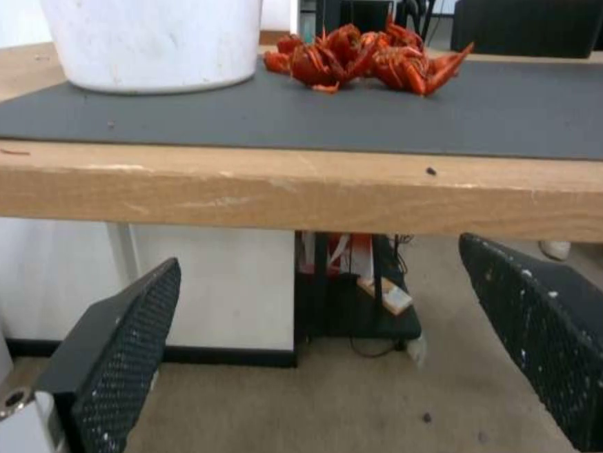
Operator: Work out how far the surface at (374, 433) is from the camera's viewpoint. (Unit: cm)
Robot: 92.2 cm
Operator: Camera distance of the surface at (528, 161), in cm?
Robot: 18.6 cm
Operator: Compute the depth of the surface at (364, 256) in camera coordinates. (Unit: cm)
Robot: 129.0 cm
